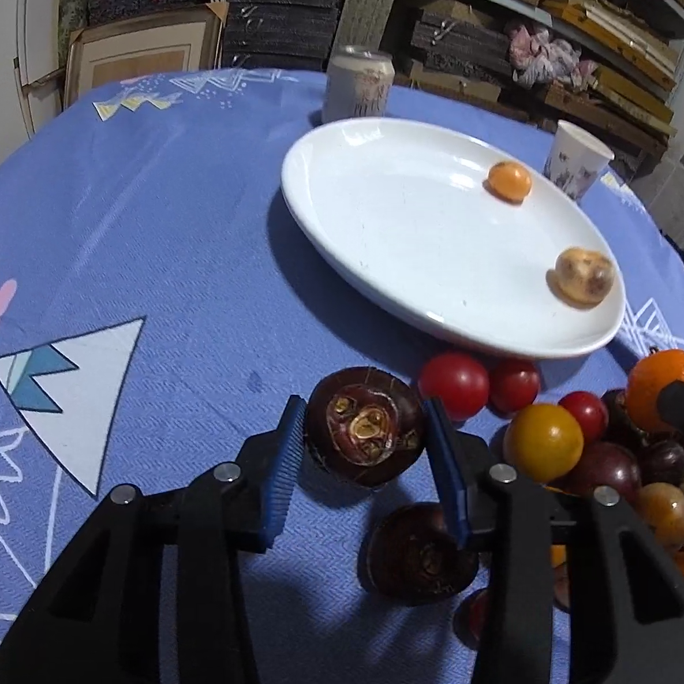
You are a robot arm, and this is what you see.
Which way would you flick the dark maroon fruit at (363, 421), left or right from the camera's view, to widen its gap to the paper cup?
left
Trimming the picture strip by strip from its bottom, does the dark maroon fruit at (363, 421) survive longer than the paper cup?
no
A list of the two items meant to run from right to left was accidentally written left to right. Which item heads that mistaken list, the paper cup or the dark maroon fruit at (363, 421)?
the dark maroon fruit
